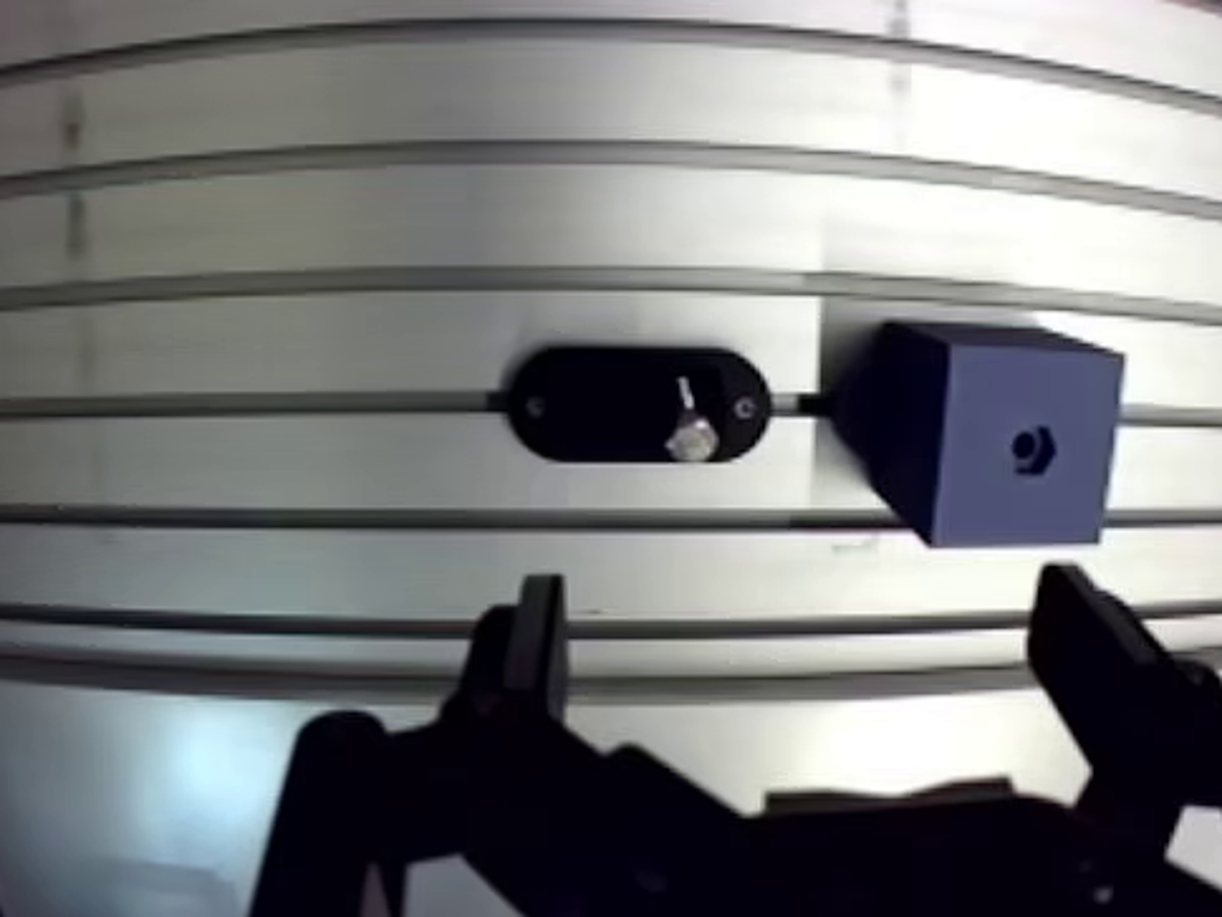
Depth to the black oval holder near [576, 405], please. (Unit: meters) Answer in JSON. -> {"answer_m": 0.373}
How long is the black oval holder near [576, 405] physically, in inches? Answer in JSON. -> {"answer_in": 4.2}
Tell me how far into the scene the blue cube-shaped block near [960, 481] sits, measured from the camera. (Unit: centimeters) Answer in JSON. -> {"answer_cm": 33.5}
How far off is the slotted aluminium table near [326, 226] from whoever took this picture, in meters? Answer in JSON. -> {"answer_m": 0.362}
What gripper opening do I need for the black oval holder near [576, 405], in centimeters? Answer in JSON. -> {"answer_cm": 4.4}
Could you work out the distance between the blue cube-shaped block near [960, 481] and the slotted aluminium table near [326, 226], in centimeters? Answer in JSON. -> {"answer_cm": 26.1}
